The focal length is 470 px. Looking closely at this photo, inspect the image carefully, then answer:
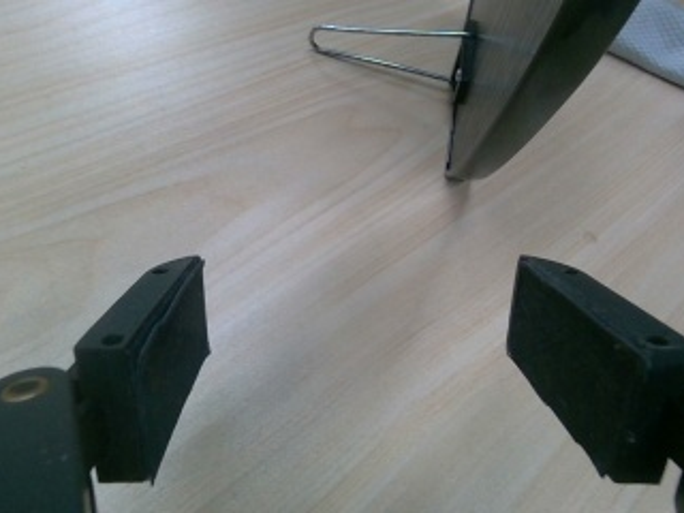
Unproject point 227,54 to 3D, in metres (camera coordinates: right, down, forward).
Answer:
(-0.052, -0.092, 0.207)

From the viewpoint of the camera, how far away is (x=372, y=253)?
176 mm

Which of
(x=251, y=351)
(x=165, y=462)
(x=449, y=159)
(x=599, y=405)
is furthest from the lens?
(x=449, y=159)

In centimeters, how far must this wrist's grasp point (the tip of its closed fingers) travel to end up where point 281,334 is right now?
4.8

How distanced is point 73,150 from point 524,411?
185mm

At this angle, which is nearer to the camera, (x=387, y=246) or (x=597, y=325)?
(x=597, y=325)

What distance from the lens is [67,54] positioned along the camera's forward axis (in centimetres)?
18.6

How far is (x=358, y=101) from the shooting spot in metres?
0.213

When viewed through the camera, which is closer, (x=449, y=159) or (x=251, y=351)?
(x=251, y=351)

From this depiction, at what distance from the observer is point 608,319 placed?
77 millimetres

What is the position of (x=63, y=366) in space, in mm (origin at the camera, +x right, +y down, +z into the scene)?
(-82, 33, 131)

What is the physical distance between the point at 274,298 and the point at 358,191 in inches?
2.31

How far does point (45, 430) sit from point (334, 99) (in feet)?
0.602

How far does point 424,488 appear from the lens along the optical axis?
14.1 cm

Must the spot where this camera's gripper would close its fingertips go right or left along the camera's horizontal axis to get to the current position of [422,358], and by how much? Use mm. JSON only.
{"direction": "right", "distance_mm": 25}

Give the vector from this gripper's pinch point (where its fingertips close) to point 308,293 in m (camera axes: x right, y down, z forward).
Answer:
(-0.014, 0.006, 0.048)

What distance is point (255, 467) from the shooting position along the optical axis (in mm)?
132

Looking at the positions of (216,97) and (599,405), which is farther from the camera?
(216,97)

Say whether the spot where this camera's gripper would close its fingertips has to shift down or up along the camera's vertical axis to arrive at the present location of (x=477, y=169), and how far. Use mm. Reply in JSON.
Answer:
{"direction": "up", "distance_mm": 37}

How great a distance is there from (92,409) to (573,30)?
0.115 m

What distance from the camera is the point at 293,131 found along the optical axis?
0.641ft

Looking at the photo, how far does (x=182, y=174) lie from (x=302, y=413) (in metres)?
0.097

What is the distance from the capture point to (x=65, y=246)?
0.485 feet

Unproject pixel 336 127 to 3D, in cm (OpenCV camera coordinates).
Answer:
(-0.3, -5.6, 20.2)

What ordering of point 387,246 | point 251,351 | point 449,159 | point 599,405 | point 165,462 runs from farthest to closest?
1. point 449,159
2. point 387,246
3. point 251,351
4. point 165,462
5. point 599,405

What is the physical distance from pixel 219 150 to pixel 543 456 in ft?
0.521

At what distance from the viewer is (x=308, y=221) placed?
17.6cm
